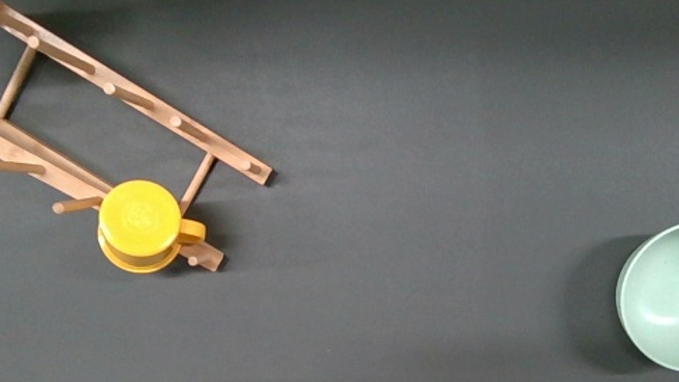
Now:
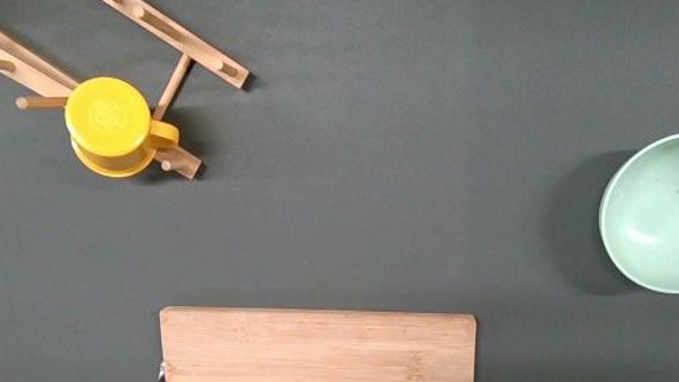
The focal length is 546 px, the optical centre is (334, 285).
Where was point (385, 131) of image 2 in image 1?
[403, 222]
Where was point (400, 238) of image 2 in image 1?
[422, 324]
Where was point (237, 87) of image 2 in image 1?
[260, 183]
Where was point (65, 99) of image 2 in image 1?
[95, 200]
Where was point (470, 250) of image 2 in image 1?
[491, 334]
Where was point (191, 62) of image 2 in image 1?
[215, 160]
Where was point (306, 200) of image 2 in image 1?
[328, 289]
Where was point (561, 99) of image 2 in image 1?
[571, 189]
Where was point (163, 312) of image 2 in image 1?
out of view
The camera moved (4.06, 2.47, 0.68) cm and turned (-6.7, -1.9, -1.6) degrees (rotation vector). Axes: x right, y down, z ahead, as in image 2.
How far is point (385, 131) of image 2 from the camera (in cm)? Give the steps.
In image 1: (403, 222)
Lens distortion: small
Corrected for the turn = (403, 222) rotated by (6.7, 1.9, 1.6) degrees = (426, 158)
Disparity in x = 426 - 385 = 41 px
Pixels from centre = 426 - 334 = 92 px
Depth = (focal length * move right - pixels from centre * move ahead) / disparity = (546 * 4.06 - 92 * 0.68) / 41 = (2216.76 - 62.56) / 41 = 2154.2 / 41 = 52.5 cm
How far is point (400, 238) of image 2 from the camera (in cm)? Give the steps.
In image 1: (422, 324)
Lens distortion: small
Corrected for the turn = (422, 324) rotated by (6.7, 1.9, 1.6) degrees = (440, 263)
Disparity in x = 440 - 400 = 40 px
Pixels from centre = 440 - 334 = 106 px
Depth = (focal length * move right - pixels from centre * move ahead) / disparity = (546 * 4.06 - 106 * 0.68) / 40 = (2216.76 - 72.08) / 40 = 2144.68 / 40 = 53.6 cm
